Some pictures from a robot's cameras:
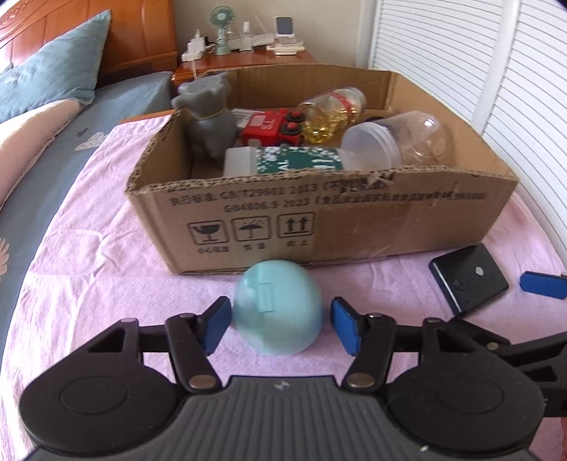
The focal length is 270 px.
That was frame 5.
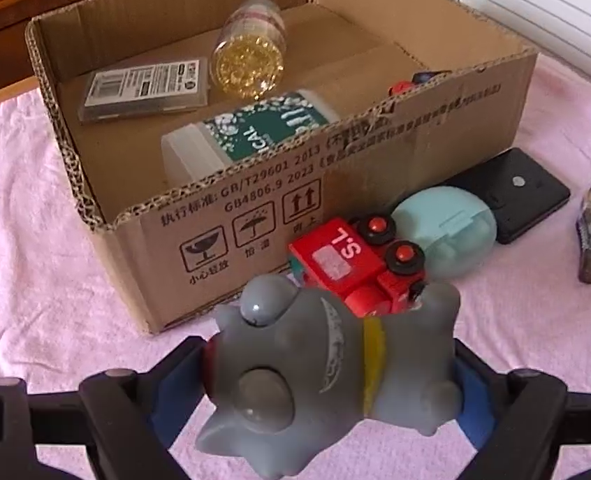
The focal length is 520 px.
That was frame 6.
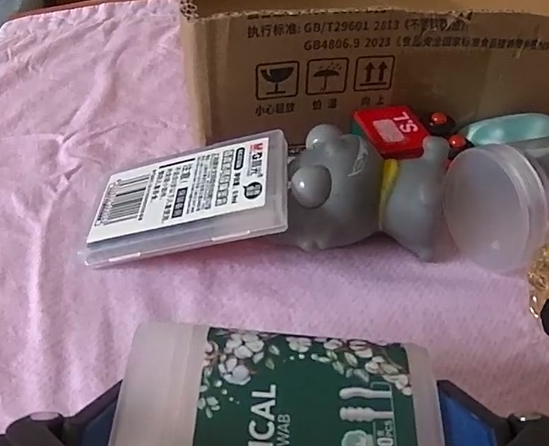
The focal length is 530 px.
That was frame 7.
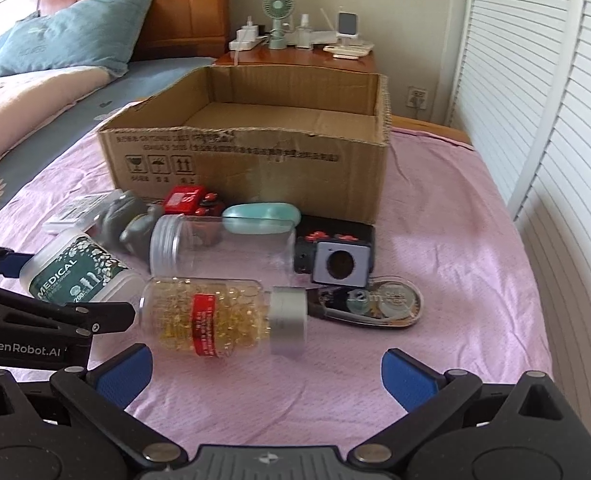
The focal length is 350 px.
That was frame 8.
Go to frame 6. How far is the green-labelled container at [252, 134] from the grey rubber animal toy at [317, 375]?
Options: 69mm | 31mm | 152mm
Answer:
152mm
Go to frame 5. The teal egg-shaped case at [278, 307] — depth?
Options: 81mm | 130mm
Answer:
130mm
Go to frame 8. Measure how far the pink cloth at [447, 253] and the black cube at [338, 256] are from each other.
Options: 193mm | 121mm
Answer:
121mm
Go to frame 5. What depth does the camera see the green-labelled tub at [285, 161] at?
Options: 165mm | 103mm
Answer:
165mm
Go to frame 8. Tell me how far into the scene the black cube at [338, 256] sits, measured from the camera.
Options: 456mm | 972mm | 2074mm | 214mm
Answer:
214mm
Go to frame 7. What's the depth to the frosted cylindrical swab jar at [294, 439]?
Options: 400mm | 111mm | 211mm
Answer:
111mm
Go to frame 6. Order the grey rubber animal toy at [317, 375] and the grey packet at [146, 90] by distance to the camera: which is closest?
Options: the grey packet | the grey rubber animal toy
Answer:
the grey rubber animal toy
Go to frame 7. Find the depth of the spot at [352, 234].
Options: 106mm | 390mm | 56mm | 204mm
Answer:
204mm
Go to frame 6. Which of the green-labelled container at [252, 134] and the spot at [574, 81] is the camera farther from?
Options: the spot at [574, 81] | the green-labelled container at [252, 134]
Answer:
the spot at [574, 81]
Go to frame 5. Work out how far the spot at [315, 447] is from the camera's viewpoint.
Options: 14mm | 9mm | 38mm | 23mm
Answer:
38mm
